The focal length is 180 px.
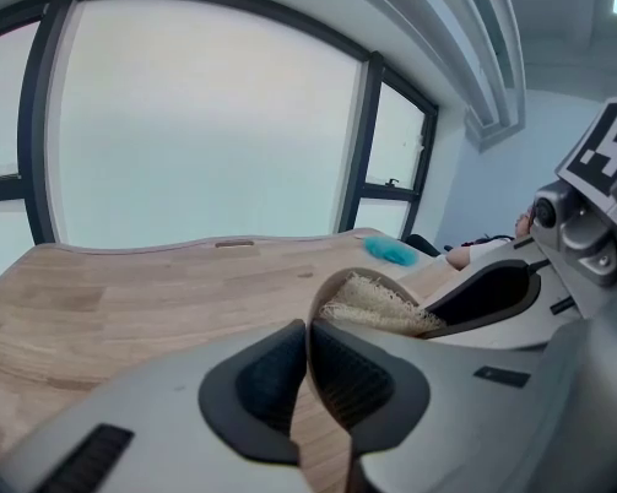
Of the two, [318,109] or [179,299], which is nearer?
[179,299]

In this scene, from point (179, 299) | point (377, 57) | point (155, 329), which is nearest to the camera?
point (155, 329)

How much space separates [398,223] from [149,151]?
1881 mm

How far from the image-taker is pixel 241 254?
49.4 centimetres

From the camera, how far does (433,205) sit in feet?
4.782

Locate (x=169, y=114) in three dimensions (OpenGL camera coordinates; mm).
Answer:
(-549, 503, -509)

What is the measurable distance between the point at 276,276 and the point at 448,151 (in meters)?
1.747

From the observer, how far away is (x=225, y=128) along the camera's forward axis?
64.8cm

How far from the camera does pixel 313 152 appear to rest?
92.3 cm

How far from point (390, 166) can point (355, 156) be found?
439 millimetres

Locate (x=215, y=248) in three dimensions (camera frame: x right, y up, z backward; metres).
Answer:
(-0.266, -0.010, -0.498)

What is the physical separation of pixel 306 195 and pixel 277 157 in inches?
10.84

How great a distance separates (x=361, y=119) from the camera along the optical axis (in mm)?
913

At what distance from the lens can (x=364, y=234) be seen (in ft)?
2.614

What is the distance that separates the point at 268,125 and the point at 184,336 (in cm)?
85.7

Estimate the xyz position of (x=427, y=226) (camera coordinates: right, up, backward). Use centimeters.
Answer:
(110.2, 16.5, -154.3)

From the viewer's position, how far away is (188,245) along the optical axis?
47.9cm

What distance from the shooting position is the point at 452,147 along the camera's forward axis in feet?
3.970

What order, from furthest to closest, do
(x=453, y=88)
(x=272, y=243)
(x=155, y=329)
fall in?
(x=453, y=88) > (x=272, y=243) > (x=155, y=329)

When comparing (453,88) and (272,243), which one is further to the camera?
(453,88)

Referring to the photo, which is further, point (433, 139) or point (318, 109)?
point (433, 139)

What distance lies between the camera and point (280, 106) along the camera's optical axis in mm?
717

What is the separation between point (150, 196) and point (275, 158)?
59.6 centimetres
